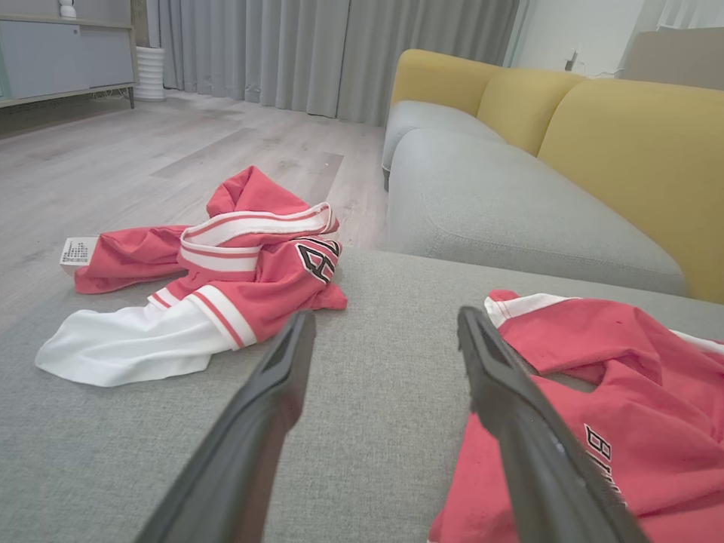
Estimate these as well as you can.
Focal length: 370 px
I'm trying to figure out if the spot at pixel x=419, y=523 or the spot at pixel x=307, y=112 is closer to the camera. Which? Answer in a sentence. The spot at pixel x=419, y=523 is closer.
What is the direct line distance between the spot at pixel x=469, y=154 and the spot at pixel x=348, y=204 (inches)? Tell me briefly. Looks like 26.1 inches.
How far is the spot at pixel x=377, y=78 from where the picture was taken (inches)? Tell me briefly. 138.9 inches or so.
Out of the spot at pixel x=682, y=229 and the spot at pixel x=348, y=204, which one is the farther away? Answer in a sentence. The spot at pixel x=348, y=204 is the more distant one.
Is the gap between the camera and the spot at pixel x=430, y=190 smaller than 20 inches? nope
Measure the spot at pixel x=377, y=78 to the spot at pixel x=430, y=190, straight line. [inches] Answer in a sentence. It's about 123.5 inches.
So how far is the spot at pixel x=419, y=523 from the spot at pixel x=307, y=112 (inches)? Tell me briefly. Looks like 153.6 inches.
